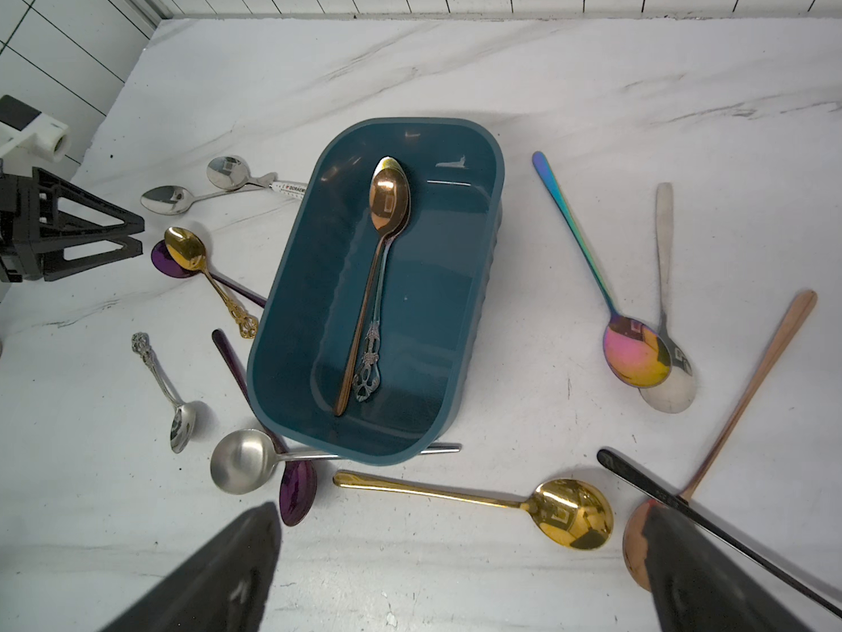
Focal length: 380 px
In the pointing direction, the distance still to close between the jaws and the purple spoon located at (299, 476) is 15.5 centimetres.
The sideways correction needed to align the end effector with the purple spoon located at (299, 476) is 13.0 centimetres to the left.
